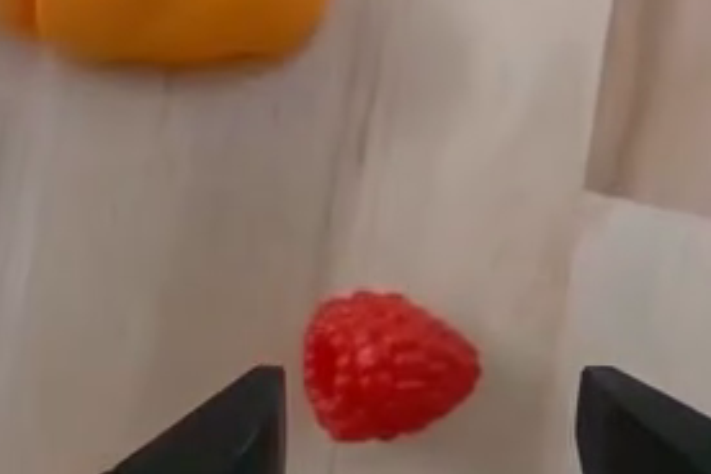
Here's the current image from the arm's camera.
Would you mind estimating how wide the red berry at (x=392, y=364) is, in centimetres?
I'd say 2.7 centimetres.
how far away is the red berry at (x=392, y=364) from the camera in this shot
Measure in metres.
That's 0.120 metres.
